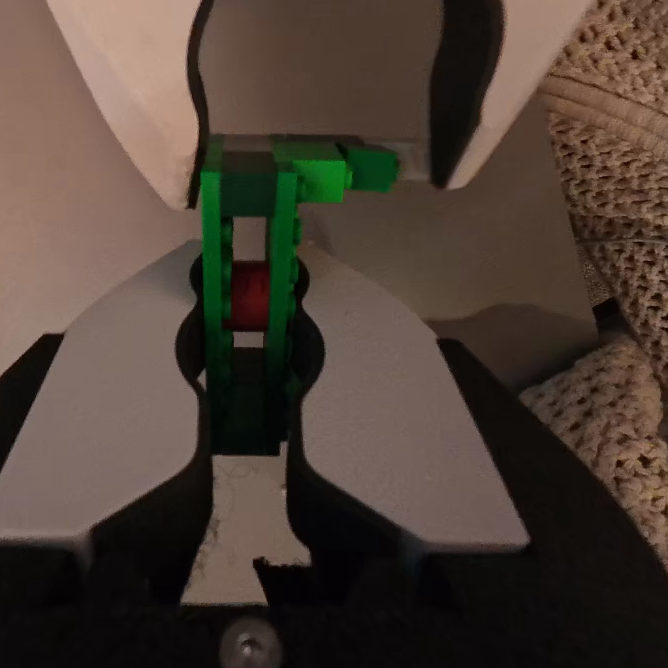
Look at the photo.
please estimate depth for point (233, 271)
Roughly 0.106 metres.
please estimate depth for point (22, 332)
Roughly 0.187 metres.
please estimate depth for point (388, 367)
Roughly 0.092 metres.
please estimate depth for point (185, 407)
Roughly 0.079 metres.
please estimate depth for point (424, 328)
Roughly 0.102 metres.
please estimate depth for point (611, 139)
Roughly 0.253 metres.
